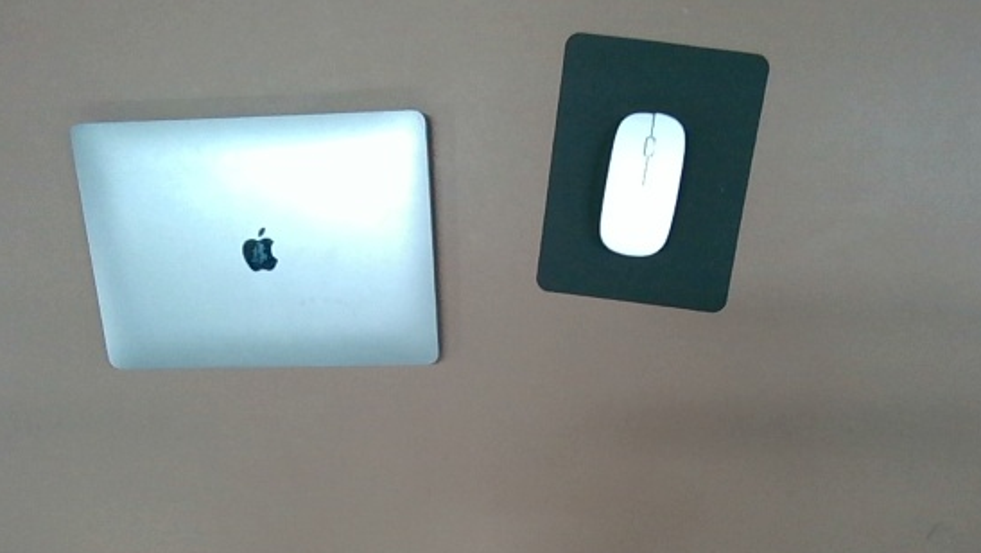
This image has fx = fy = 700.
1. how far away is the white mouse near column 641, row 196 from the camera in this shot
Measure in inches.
Roughly 22.0 in.
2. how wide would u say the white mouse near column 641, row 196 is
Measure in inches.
It measures about 2.3 in.
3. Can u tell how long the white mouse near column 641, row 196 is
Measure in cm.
11.2 cm end to end.
